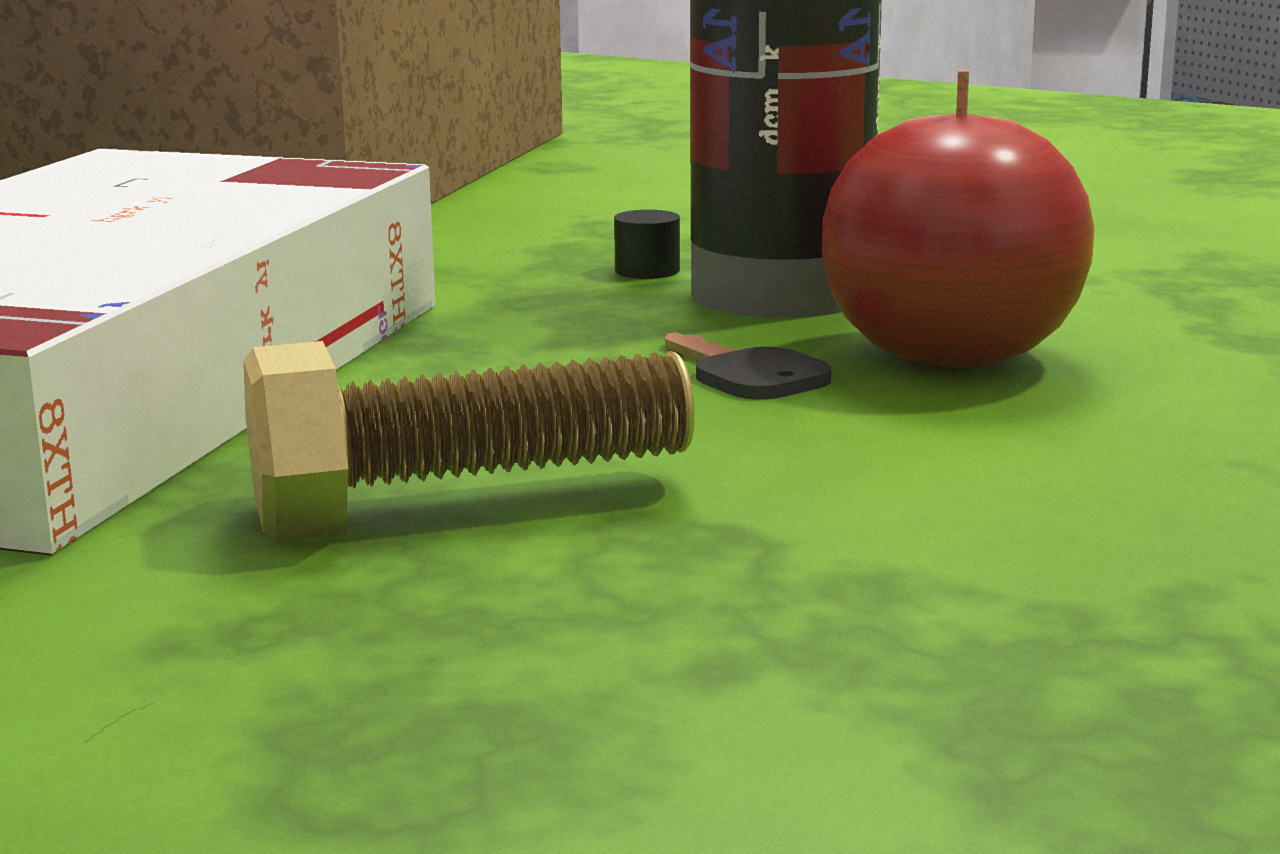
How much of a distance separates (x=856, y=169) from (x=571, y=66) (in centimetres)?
50.9

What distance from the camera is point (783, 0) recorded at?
1.470 feet

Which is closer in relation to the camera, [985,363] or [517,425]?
[517,425]

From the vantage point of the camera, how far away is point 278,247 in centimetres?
40.0

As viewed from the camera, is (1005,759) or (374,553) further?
(374,553)

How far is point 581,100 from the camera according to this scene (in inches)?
31.77

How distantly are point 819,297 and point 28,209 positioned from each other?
190 mm

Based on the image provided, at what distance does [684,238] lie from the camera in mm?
558

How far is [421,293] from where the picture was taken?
1.562ft

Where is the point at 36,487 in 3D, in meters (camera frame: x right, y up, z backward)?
(-0.104, -0.010, -0.326)

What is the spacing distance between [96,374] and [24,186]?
13.4 cm

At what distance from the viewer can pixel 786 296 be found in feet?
1.547

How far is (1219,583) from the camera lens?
314 mm

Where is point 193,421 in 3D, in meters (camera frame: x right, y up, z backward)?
(-0.088, 0.001, -0.372)

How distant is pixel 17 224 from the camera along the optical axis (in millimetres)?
412

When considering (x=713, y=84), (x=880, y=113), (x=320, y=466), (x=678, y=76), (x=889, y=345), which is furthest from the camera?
(x=678, y=76)

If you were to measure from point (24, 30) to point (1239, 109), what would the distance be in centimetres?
47.5
